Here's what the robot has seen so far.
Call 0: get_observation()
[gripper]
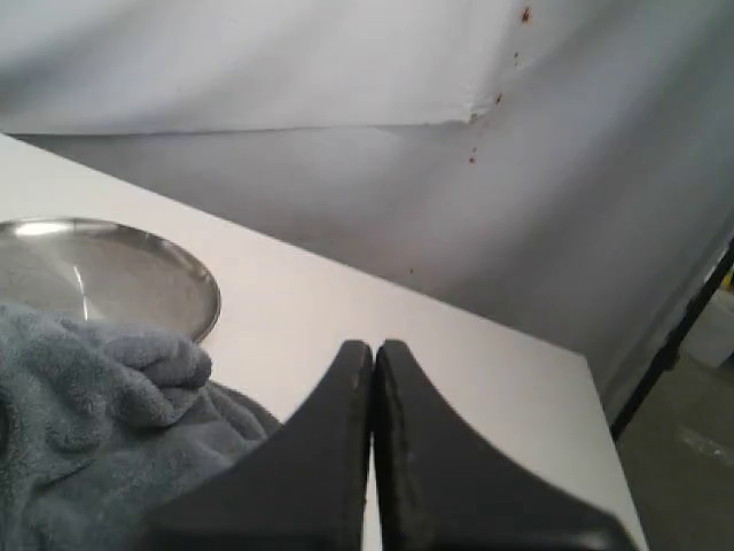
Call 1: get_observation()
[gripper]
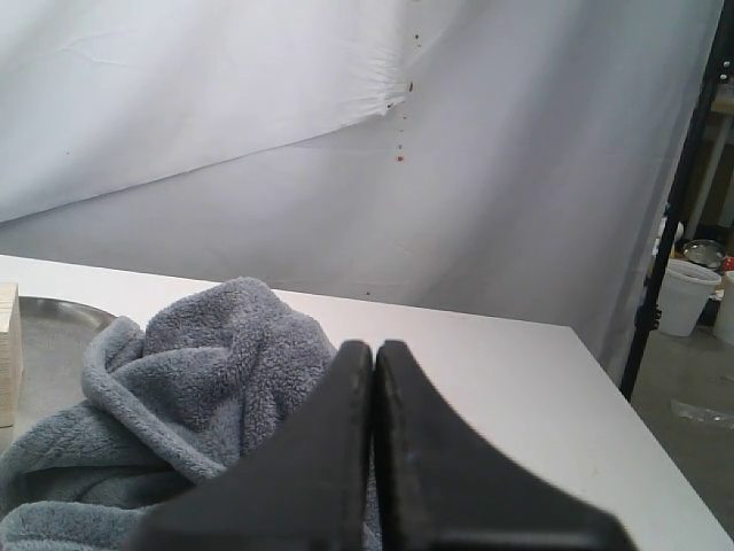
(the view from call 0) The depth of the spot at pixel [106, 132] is 1.040 m.
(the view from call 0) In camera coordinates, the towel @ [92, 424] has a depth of 0.358 m.
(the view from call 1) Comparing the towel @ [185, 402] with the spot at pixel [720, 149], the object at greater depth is the spot at pixel [720, 149].
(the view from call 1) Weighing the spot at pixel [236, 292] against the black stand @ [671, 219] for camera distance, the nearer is the spot at pixel [236, 292].
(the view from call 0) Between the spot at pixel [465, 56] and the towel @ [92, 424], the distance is 0.774 m.
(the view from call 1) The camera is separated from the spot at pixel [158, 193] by 0.935 m.
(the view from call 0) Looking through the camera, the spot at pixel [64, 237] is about 0.631 m away.
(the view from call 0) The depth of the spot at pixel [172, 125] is 1.020 m.
